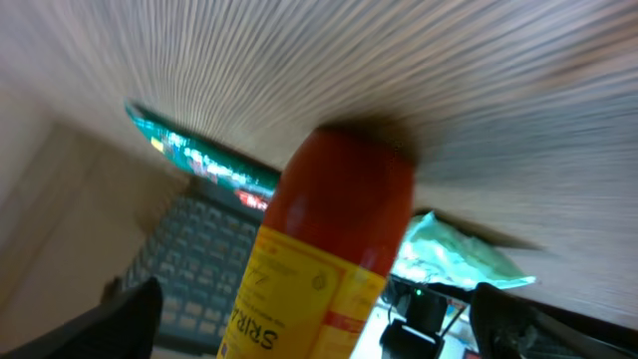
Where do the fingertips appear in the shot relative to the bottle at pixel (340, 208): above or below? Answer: The fingertips appear below the bottle at pixel (340, 208) in the shot.
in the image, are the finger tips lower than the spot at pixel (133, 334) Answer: No.
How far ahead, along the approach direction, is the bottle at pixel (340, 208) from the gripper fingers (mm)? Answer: 31 mm along the approach axis.
